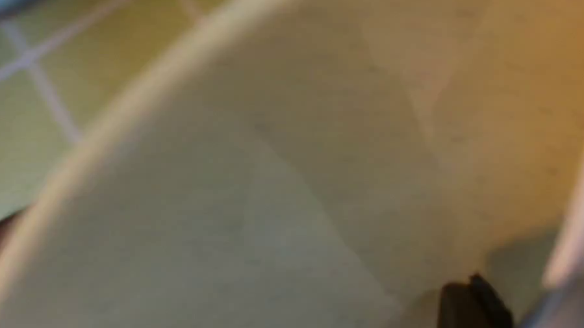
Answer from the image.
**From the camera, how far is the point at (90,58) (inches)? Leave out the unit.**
6

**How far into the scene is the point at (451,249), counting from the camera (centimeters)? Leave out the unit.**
14

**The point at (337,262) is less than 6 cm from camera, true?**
No.

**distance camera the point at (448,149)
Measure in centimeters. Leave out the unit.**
13

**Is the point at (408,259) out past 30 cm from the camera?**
No.

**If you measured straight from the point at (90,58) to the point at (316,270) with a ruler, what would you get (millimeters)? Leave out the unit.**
82

